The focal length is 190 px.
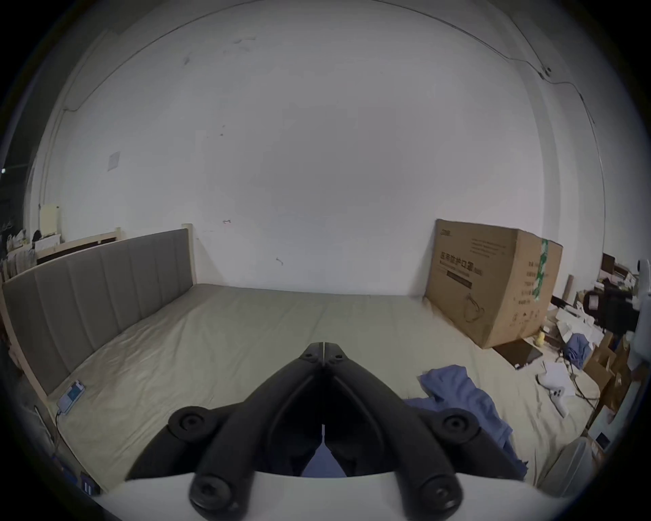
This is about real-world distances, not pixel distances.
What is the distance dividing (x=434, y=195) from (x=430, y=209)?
97 mm

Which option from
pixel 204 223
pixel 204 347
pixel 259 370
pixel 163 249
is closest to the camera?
pixel 259 370

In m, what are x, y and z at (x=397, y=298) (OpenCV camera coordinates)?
(0.421, 0.220, 1.073)

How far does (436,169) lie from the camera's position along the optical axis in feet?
3.181

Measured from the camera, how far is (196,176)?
943 millimetres

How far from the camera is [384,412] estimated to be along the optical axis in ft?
0.168

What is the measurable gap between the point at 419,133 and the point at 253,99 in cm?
102.7

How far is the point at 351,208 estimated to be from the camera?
40.42 inches

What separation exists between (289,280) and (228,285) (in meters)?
0.402

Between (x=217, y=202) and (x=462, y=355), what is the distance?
1419 mm

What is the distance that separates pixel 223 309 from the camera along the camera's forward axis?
0.802 metres

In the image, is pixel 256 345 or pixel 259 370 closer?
pixel 259 370

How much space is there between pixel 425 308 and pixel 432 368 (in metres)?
0.496

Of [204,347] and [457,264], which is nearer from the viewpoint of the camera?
[204,347]

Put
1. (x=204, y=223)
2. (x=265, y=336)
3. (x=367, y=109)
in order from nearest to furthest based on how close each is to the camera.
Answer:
(x=265, y=336)
(x=367, y=109)
(x=204, y=223)

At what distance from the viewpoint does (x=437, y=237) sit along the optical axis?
3.428 ft

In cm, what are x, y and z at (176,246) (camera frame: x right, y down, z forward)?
(-82.9, -8.5, 86.1)

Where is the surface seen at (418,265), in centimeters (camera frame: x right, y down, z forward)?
(57.4, 2.8, 111.4)

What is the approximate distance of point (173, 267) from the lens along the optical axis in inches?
32.95

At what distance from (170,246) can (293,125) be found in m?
0.946

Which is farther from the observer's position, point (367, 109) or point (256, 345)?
point (367, 109)

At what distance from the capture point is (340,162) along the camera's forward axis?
965mm

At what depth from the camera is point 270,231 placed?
41.09 inches
